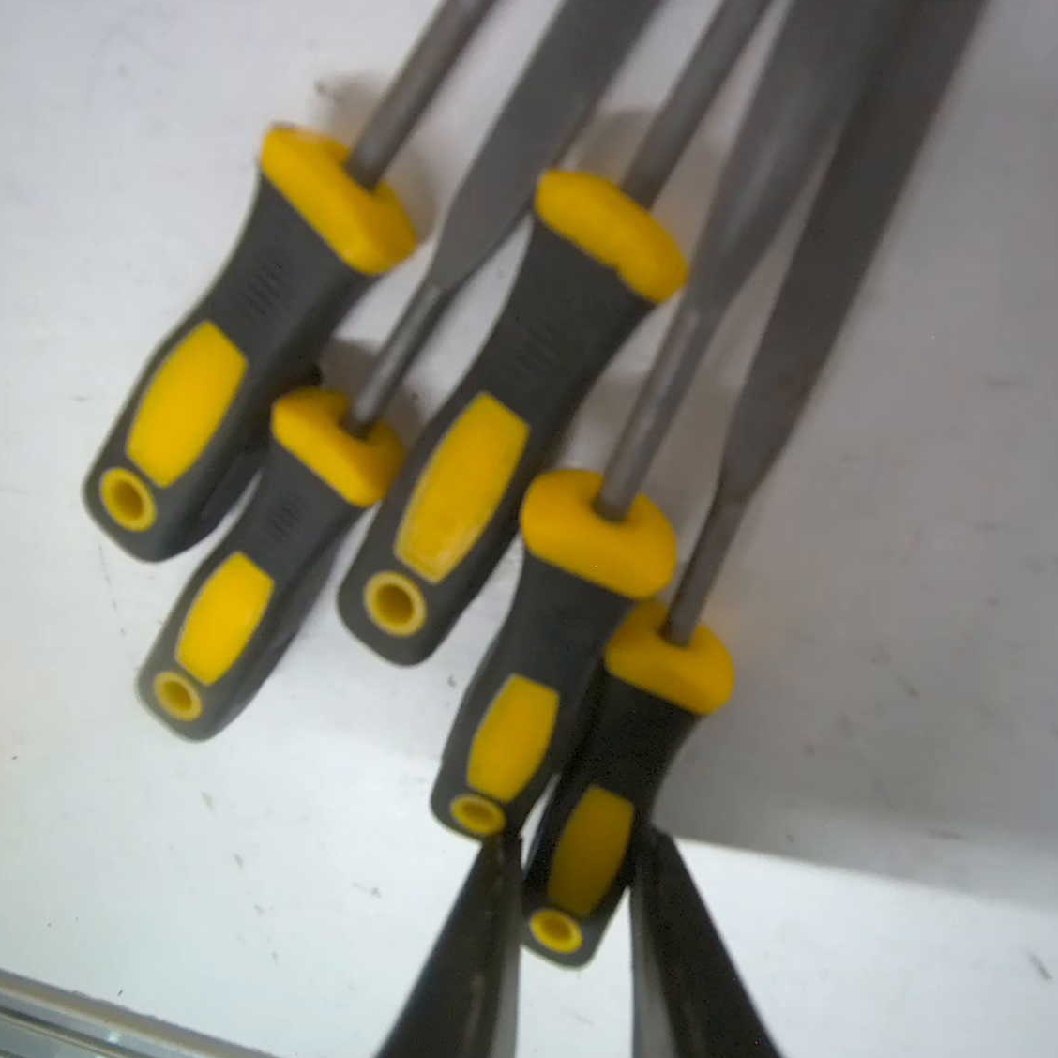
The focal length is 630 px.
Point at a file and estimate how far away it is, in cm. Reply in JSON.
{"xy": [632, 740], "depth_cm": 8.0}
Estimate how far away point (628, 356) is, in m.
0.070
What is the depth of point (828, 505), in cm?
7.2
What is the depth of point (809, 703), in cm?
8.2
